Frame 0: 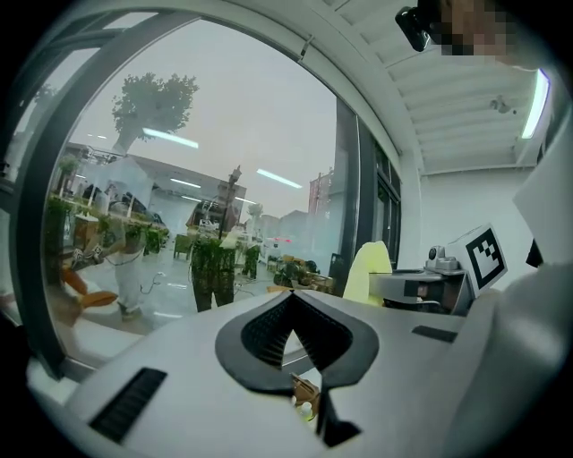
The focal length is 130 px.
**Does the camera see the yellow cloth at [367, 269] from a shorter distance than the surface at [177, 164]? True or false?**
True

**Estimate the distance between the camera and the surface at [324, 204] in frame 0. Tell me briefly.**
Maybe 38.3 inches.

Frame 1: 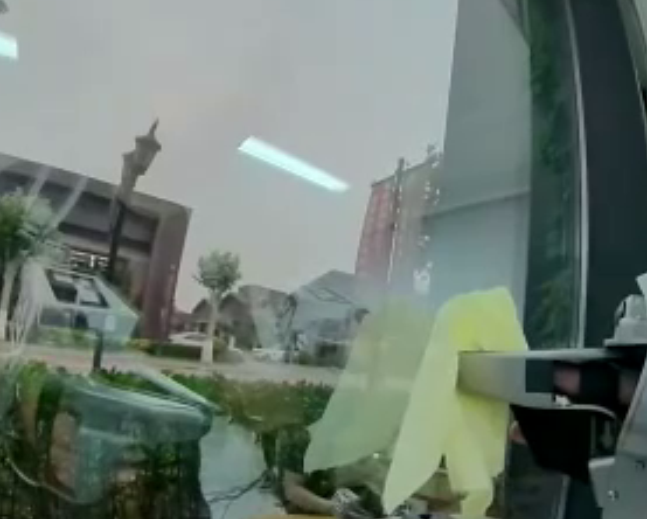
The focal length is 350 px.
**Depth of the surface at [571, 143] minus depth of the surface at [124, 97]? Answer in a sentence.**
It's 9.1 inches deeper.

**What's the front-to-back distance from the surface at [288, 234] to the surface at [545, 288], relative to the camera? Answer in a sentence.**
It's 4.3 inches deeper.

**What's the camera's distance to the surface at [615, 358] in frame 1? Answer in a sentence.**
The camera is 5.2 inches from the surface at [615, 358] in frame 1.

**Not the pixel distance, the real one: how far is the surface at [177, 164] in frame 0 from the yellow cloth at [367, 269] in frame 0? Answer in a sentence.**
They're about 29.2 inches apart.

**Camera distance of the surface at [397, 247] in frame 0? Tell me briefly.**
Close to 51.4 inches.

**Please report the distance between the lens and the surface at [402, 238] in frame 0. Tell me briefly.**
Looks like 51.4 inches.

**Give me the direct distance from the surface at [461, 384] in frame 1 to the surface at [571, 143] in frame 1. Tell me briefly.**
Just about 24.6 inches.

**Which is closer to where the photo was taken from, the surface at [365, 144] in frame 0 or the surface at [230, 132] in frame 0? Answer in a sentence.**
That's the surface at [230, 132] in frame 0.

